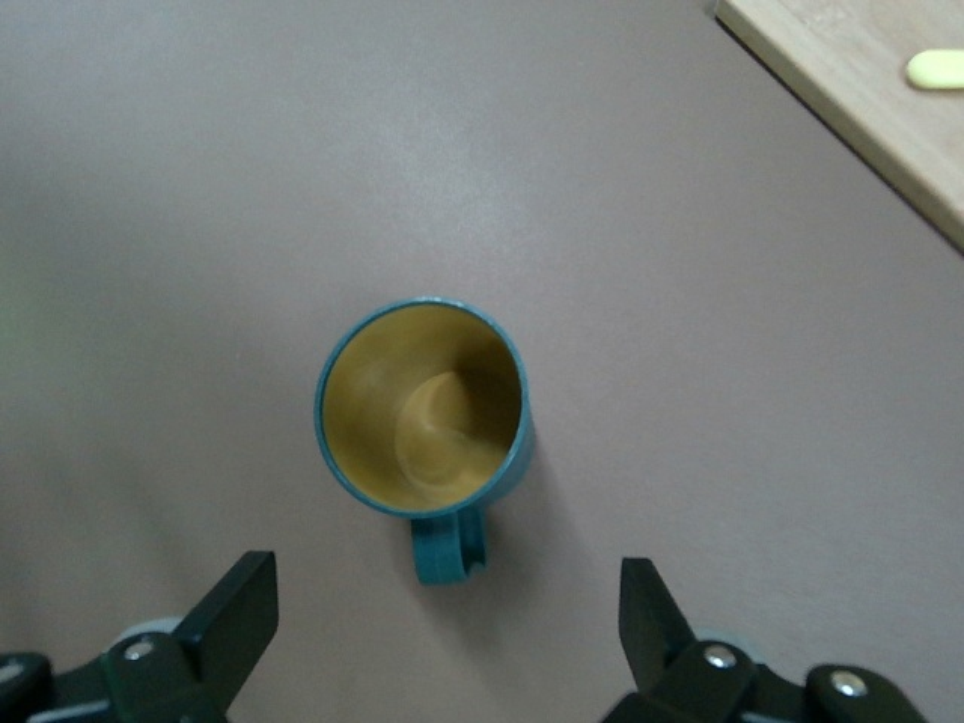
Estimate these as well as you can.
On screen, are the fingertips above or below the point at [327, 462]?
below
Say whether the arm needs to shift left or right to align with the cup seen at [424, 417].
left
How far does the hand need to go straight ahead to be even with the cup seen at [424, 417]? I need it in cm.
15.2
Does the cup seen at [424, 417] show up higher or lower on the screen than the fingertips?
higher
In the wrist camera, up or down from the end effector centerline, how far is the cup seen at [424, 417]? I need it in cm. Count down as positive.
-2.2
